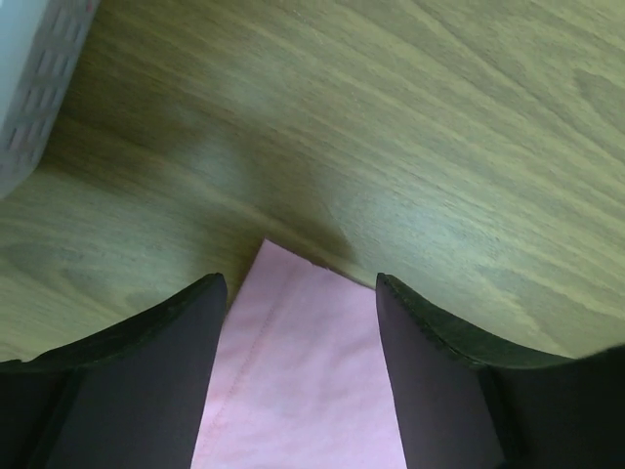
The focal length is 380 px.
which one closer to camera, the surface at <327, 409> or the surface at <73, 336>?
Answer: The surface at <73, 336>.
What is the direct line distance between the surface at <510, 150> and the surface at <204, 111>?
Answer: 132 mm.
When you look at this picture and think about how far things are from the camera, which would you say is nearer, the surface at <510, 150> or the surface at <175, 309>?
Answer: The surface at <175, 309>.
